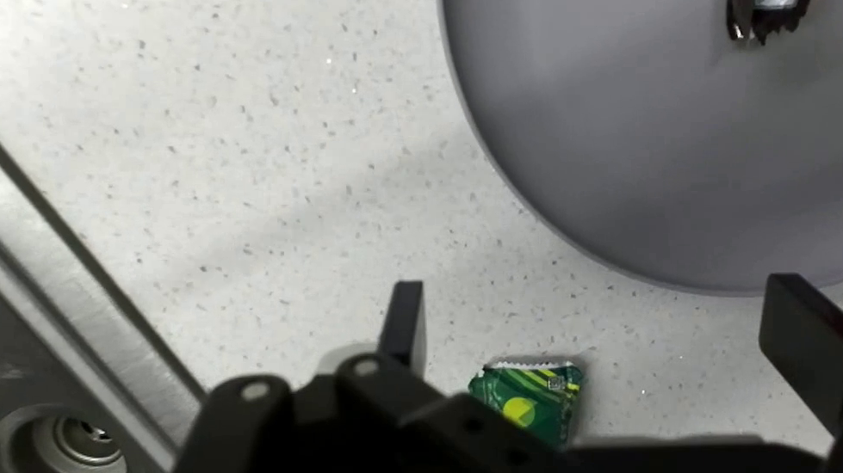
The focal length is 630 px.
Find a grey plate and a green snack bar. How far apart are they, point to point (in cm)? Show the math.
Grey plate: at (724, 162), depth ≈ 26.5 cm
Green snack bar: at (533, 390), depth ≈ 28.9 cm
Gap in the image plane ≈ 12.9 cm
Depth gap = 28.9 − 26.5 = 2.4 cm
Straight-line distance = √(gap in the image plane² + depth gap²) = √(12.9² + 2.4²) = 13.1 cm
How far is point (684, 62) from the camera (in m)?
0.250
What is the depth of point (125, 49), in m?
0.243
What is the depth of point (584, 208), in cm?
26.4
